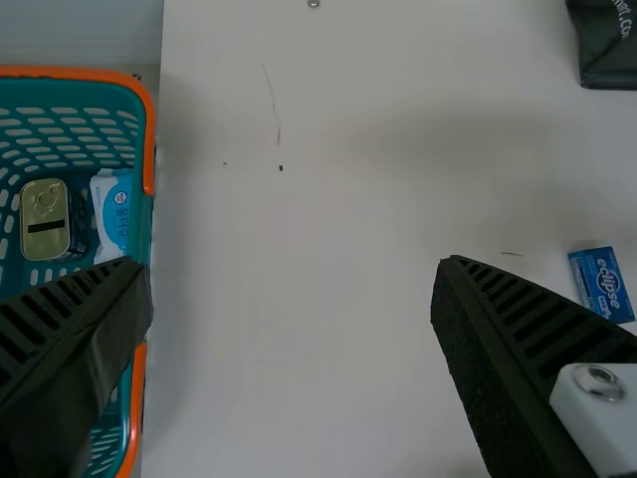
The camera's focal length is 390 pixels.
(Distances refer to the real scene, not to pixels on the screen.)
measured distance the spot at (260, 263) to the spot at (137, 382) ... 5.8 inches.
the spot at (260, 263) camera range ... 15.2 inches.
depth to the spot at (502, 194) ... 16.6 inches.
3D distance between the spot at (248, 210) and the spot at (502, 194) ... 10.8 inches.
which farther the spot at (516, 400) or the spot at (141, 113) ... The spot at (141, 113).
estimated depth of the spot at (137, 382) ... 11.7 inches.
the spot at (240, 135) depth (from camera) ... 16.3 inches.
lens-to-spot at (248, 210) distance ... 15.6 inches.
